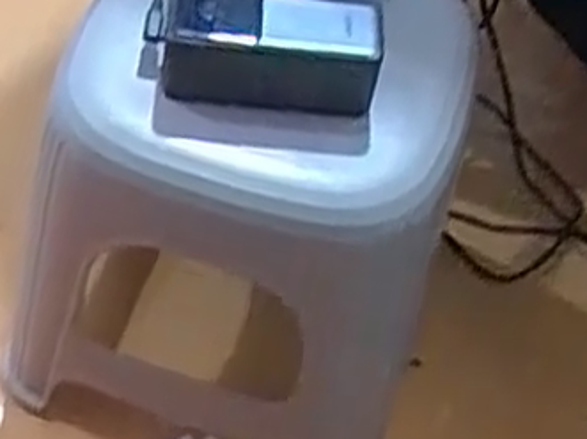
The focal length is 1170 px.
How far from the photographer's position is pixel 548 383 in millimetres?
1021

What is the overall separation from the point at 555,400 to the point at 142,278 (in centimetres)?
38.6

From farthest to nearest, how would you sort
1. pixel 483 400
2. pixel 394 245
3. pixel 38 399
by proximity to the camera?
pixel 483 400 → pixel 38 399 → pixel 394 245

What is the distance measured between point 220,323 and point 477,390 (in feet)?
1.01

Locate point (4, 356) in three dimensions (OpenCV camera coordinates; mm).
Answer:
(-247, 118, 984)

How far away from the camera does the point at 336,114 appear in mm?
824

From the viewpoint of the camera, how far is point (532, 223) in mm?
1175

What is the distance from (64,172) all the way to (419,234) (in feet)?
0.86

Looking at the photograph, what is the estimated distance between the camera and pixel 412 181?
0.76 m

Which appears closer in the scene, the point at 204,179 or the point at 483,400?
the point at 204,179

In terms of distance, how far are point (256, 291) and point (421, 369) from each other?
0.992ft

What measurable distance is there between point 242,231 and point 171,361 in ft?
0.52

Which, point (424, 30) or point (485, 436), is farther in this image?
point (485, 436)

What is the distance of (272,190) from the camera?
29.59 inches

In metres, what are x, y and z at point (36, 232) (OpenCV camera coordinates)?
(-0.206, 0.011, 0.927)

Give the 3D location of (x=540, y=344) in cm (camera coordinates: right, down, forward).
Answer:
(21.3, 10.9, 103.9)

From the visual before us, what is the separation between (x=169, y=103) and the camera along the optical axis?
817mm

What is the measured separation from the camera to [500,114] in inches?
47.33

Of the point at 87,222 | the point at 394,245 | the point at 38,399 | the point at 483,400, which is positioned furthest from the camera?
the point at 483,400

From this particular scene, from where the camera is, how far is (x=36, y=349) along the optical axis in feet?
3.14

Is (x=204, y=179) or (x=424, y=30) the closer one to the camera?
(x=204, y=179)

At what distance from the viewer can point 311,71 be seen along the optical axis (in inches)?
31.55

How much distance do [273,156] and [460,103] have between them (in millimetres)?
294
